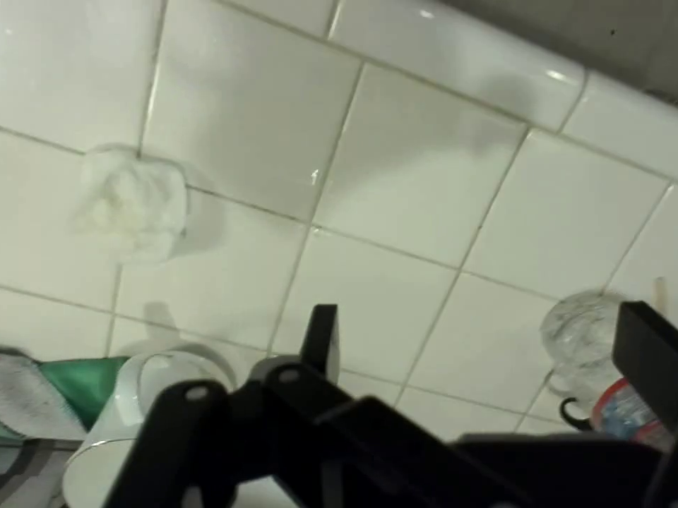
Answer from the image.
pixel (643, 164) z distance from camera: 12.9 inches.
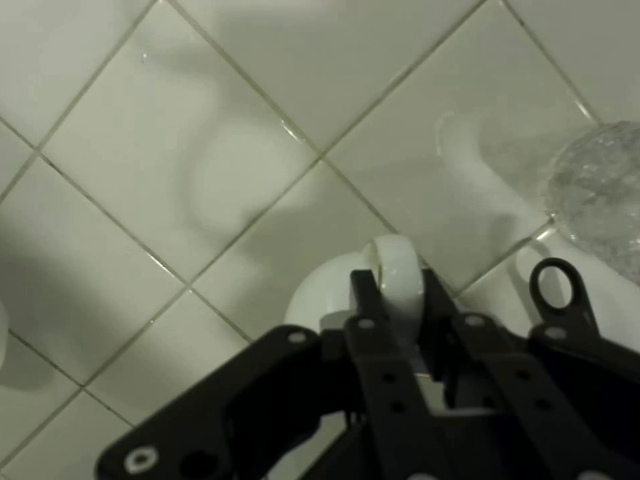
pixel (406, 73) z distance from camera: 9.7 inches.
